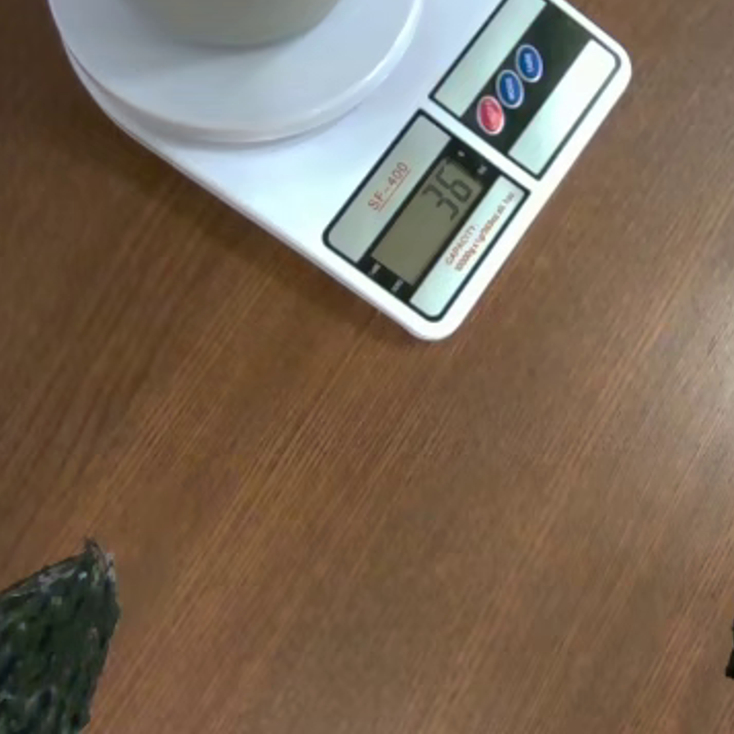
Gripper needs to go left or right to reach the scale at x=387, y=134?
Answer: left
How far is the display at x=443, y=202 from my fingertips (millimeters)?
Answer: 195 millimeters
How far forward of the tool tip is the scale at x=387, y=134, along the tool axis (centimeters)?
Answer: 20.6 centimeters
